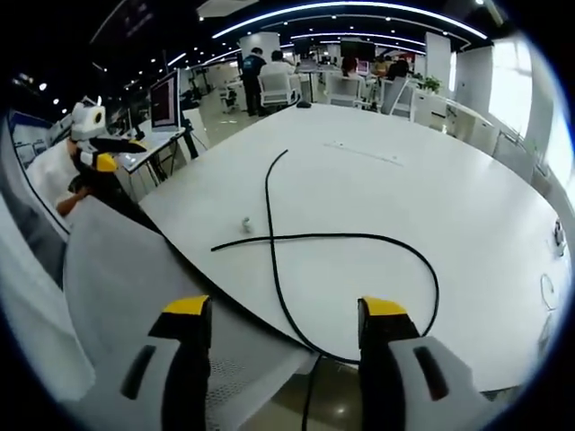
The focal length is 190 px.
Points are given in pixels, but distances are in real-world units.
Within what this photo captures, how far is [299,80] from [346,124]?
2937 millimetres

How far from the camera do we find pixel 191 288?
31.2 cm

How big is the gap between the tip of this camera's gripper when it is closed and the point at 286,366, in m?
0.169

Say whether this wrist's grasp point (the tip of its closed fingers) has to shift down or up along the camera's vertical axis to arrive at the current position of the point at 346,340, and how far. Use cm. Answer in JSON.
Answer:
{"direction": "down", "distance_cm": 11.9}

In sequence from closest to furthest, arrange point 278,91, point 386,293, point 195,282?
1. point 386,293
2. point 195,282
3. point 278,91

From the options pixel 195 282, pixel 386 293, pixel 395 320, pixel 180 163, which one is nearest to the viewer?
pixel 395 320

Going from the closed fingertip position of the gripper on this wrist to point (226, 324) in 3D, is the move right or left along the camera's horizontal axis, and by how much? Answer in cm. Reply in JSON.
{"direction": "left", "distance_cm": 10.3}

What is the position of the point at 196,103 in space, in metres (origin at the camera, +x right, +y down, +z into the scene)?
(-2.723, -3.376, 4.415)

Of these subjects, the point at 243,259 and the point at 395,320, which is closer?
the point at 395,320

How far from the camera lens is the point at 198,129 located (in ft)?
6.074

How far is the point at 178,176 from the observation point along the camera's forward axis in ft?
2.030

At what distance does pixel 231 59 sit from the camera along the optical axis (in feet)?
12.658

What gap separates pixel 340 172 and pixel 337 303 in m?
0.358

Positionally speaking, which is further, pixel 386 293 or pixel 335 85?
pixel 335 85

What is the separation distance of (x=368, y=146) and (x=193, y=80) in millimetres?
5977

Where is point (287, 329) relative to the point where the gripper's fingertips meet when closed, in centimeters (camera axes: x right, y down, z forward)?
(-0.4, 10.8, 12.4)

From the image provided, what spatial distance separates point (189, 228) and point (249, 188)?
192 millimetres

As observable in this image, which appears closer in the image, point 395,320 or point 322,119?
point 395,320

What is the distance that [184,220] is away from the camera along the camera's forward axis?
445 mm

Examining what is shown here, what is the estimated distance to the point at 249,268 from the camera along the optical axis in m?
0.333

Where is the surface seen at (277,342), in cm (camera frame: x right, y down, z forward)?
(-1.6, 18.6, 23.7)

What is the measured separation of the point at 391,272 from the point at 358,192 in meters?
0.221

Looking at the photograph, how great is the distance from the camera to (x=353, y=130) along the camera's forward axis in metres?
0.723

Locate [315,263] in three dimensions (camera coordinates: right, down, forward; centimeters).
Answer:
(4.9, 8.2, 32.6)

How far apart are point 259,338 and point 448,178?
69.3 centimetres

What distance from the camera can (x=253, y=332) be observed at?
0.251m

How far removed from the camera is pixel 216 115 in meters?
4.096
